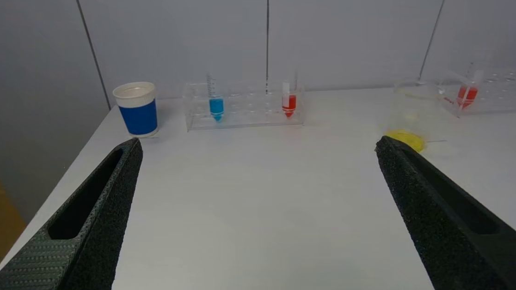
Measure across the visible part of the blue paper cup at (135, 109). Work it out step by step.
Real size ≈ 6.5 cm
Opposite edges: (120, 111), (155, 108)
Size in the image = √((155 - 120)² + (111 - 108)²) = 35 px
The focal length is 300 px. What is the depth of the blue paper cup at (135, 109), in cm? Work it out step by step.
Distance from the camera = focal length · real size / size in the image = 300 · 6.5 / 35 = 55.7 cm
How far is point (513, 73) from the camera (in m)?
0.72
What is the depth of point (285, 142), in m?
0.57
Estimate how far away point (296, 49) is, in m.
0.71
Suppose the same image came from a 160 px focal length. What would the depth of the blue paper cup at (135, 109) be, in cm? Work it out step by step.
Distance from the camera = focal length · real size / size in the image = 160 · 6.5 / 35 = 29.7 cm
